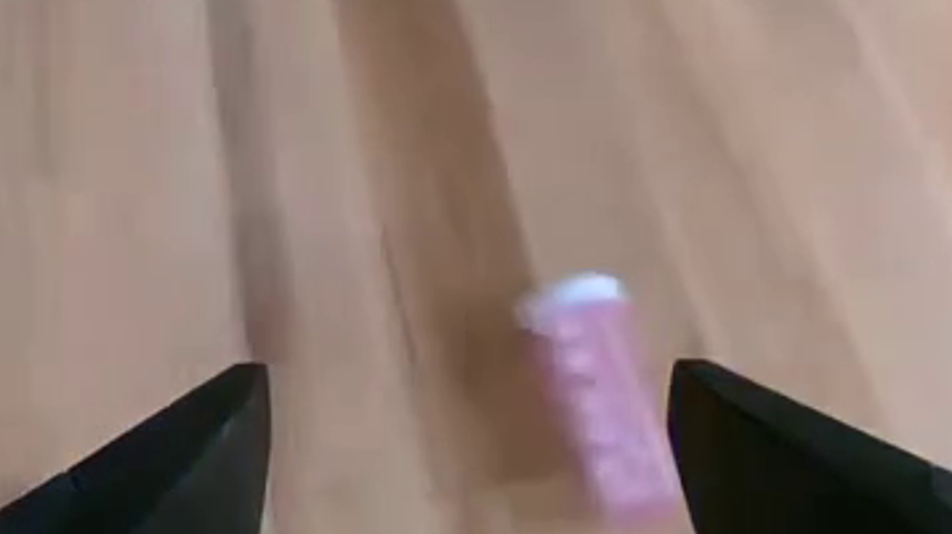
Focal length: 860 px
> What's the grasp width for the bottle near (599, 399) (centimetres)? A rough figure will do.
3 cm
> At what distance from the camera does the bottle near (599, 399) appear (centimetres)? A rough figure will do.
24 cm
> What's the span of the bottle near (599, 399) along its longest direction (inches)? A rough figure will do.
3 in
